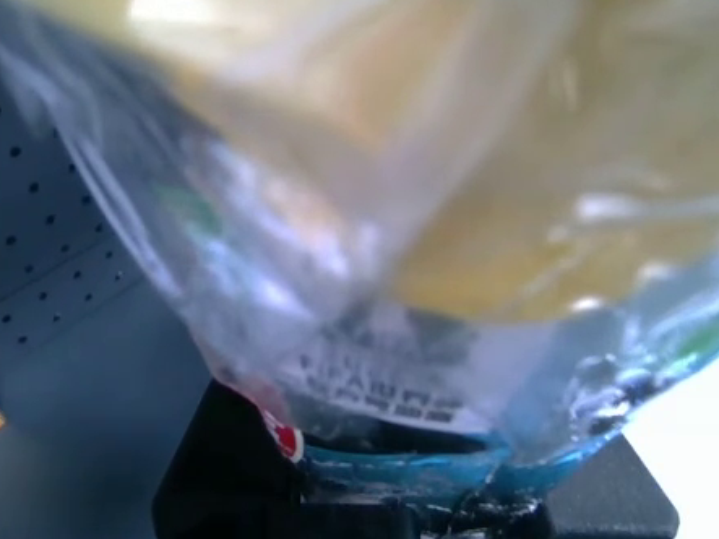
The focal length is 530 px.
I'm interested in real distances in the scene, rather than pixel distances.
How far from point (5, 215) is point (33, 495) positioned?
0.518 ft

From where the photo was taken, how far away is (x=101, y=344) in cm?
36.0

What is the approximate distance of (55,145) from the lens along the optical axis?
0.949ft

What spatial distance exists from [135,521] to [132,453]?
0.133ft

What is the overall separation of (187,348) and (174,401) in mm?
41

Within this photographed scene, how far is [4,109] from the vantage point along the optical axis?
257mm

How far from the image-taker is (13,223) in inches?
11.52

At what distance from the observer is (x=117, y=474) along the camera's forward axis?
1.001 ft

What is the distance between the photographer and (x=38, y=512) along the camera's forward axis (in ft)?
0.938

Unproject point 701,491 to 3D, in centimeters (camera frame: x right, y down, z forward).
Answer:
(29.1, 18.9, 46.4)

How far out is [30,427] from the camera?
1.041ft

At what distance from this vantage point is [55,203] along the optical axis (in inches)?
12.09

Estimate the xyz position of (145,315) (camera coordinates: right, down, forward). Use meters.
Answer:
(-0.154, 0.033, 0.380)

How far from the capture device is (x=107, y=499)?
0.296 meters

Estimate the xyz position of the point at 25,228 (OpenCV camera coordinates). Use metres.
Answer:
(-0.192, -0.024, 0.300)
